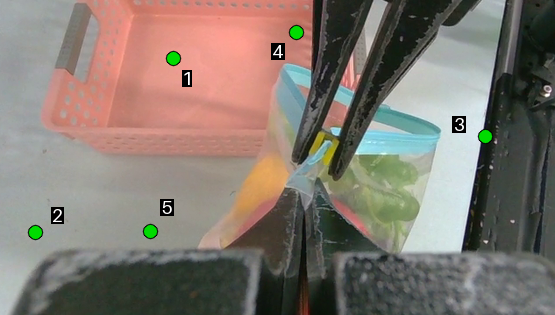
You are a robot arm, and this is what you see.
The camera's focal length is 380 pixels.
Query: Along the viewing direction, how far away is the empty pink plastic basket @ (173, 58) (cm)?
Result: Around 46.3 cm
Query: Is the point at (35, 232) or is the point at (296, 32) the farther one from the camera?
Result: The point at (296, 32)
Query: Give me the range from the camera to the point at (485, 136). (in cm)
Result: Around 42.1 cm
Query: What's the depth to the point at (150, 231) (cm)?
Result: Around 39.6 cm
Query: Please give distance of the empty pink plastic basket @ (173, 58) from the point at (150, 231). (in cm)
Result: Around 20.5 cm
